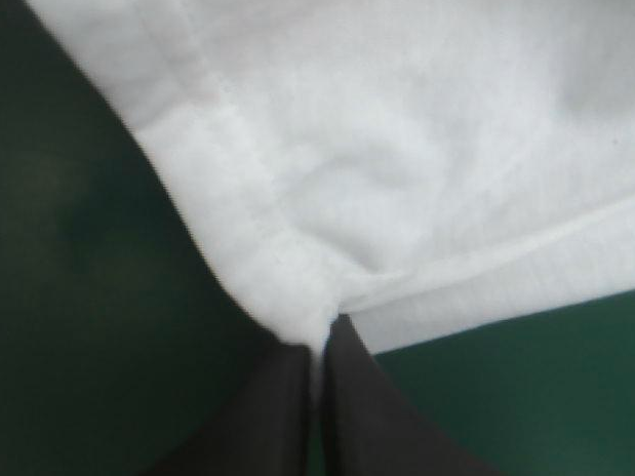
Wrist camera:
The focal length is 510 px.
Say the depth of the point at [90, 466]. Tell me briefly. From the lens, the point at [90, 466] is about 5.1in away.
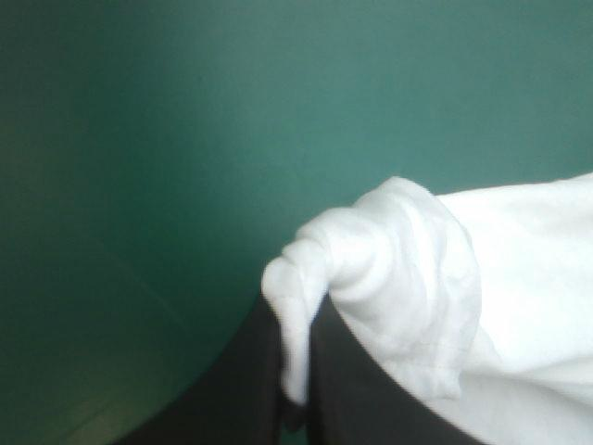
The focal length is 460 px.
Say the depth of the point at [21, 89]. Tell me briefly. From the lens, the point at [21, 89] is about 10.6in away.
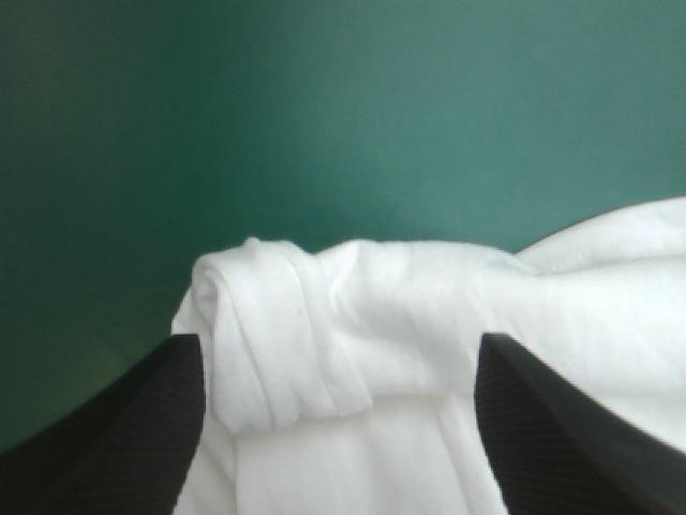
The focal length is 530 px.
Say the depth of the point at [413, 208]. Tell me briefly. From the lens, the point at [413, 208] is about 7.6in away.
